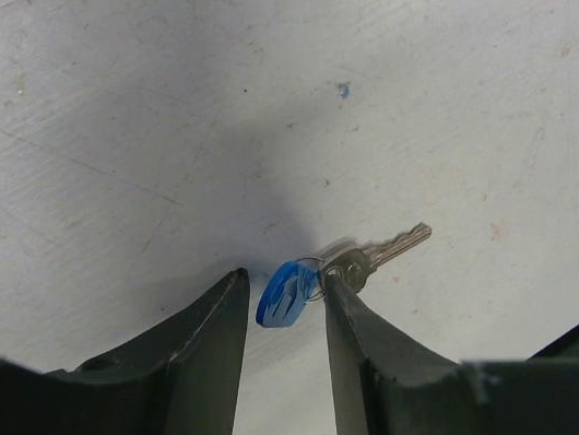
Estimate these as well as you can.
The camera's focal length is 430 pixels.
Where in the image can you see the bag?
No bag in view.
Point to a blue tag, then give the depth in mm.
[283, 294], 133 mm
